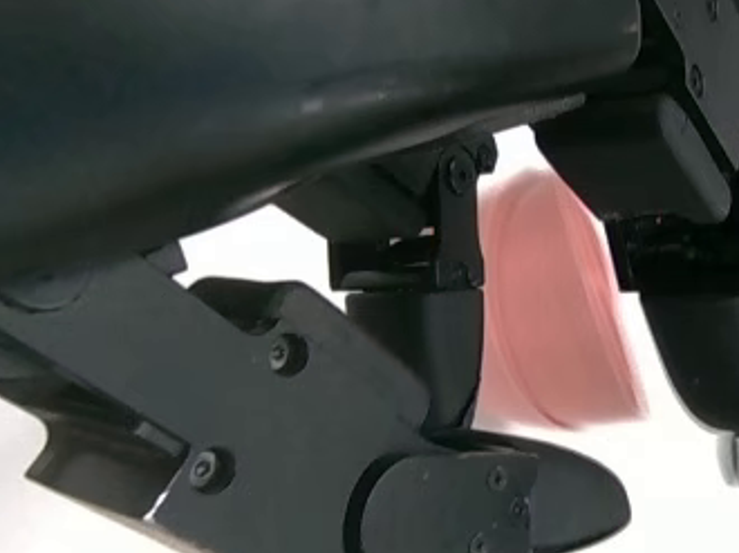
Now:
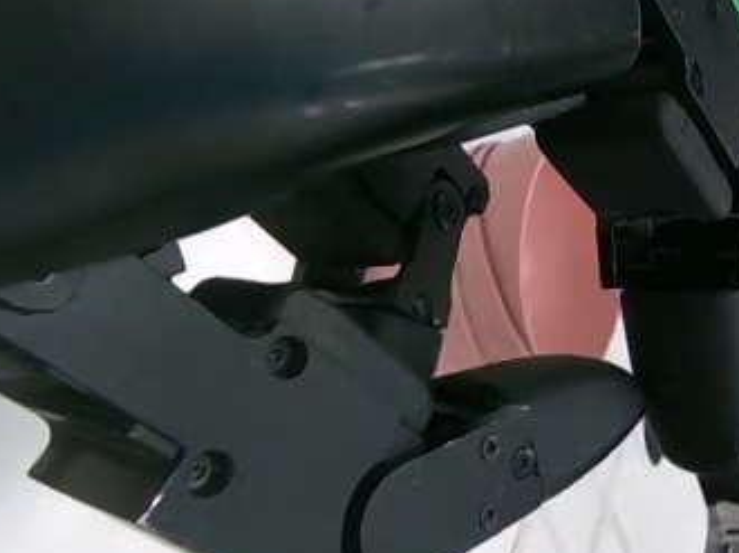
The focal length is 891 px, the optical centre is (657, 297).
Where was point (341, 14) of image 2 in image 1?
on the gripper
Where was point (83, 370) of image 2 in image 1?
on the gripper
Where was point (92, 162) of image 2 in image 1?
on the gripper
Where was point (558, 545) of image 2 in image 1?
out of view
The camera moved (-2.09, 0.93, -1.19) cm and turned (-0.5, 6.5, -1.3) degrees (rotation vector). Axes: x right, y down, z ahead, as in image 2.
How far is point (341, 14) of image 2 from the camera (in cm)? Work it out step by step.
Match in image 1: it moves with the camera, so can't triangulate
Depth ≈ 6.5 cm
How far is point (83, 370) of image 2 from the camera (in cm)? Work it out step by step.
Match in image 1: it moves with the camera, so can't triangulate
Depth ≈ 7.3 cm
